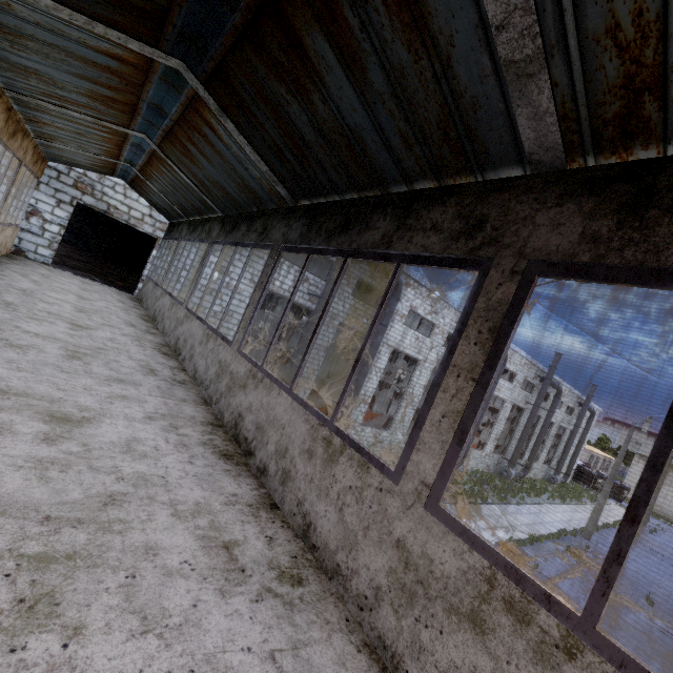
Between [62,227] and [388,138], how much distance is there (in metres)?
12.0

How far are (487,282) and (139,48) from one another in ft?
12.9

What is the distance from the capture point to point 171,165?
6.37 meters

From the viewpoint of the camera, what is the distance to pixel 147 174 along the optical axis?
26.8 ft

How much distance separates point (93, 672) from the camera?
126cm

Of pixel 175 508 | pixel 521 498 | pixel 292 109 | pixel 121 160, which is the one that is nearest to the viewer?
pixel 175 508

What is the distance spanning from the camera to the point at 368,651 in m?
1.83

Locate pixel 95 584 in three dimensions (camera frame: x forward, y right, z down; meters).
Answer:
(1.58, -1.13, 1.16)

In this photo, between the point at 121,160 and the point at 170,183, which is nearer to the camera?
the point at 170,183

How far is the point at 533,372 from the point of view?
105 feet

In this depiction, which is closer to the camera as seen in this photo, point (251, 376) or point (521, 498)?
point (251, 376)

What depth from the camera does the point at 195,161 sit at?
18.0ft

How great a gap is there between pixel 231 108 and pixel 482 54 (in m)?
2.78

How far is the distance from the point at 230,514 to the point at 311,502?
0.60 meters

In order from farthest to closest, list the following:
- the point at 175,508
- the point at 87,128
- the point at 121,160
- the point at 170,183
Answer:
the point at 121,160
the point at 170,183
the point at 87,128
the point at 175,508

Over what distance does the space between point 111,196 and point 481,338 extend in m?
12.9

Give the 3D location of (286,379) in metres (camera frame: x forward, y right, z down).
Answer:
(15.18, -2.25, 1.92)

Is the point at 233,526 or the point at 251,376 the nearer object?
the point at 233,526

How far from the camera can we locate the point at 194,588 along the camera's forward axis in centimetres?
177

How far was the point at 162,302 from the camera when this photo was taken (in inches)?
341

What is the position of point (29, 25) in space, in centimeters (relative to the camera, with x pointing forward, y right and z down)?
(321, -293, -297)

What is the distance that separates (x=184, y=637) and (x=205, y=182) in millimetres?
6340

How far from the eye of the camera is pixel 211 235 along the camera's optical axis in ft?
23.5
